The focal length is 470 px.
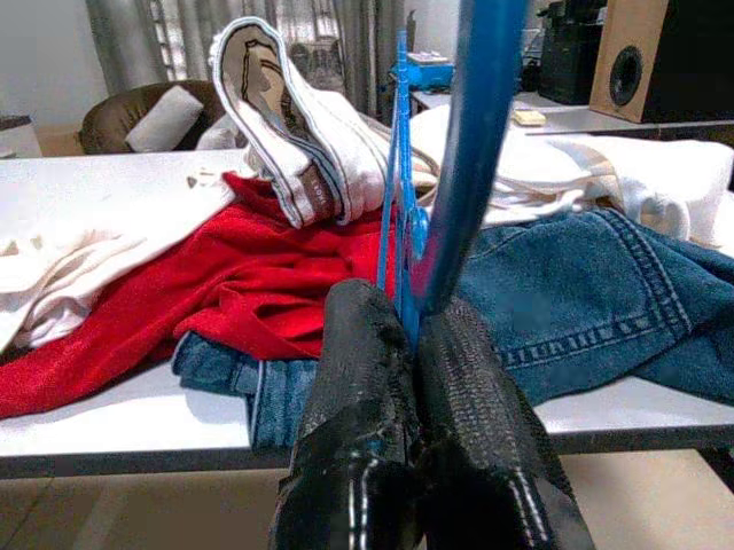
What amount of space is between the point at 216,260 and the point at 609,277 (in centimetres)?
23.2

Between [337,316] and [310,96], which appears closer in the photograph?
[337,316]

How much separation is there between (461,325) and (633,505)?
1.046m

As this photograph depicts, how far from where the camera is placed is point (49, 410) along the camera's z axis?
25.0 cm

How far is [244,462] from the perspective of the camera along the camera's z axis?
0.778 ft

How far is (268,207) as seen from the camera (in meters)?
0.294

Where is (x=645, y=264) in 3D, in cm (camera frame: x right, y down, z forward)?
(15.5, -0.2, 25.6)

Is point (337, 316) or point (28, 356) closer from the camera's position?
point (337, 316)

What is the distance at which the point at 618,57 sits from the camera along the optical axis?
0.941 meters

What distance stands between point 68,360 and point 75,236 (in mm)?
91

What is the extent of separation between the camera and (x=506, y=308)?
0.263 m

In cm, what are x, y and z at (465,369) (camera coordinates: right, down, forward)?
(1.4, 1.4, 6.4)

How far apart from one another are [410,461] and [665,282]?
253 mm

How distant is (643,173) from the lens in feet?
0.887

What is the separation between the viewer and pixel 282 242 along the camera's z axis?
0.283m

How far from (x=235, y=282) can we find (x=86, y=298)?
0.307ft

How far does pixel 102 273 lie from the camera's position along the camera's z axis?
0.281 meters

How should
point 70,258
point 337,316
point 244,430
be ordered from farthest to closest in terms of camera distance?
point 70,258 → point 244,430 → point 337,316

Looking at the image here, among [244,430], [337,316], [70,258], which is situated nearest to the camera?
[337,316]

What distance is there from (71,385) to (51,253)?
0.095 m

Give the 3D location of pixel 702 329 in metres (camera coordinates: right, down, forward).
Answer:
(0.185, 0.034, 0.253)

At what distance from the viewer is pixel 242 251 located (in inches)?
11.23
